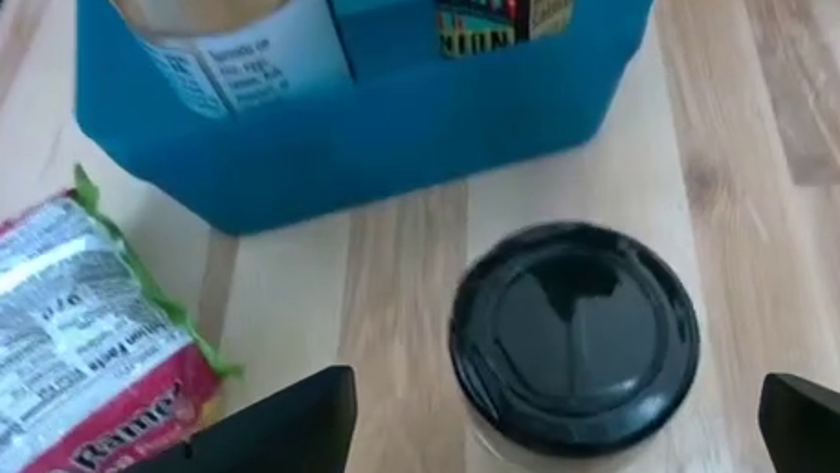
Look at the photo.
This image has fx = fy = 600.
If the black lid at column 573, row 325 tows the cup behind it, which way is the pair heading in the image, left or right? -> right
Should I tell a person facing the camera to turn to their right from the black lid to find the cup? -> yes
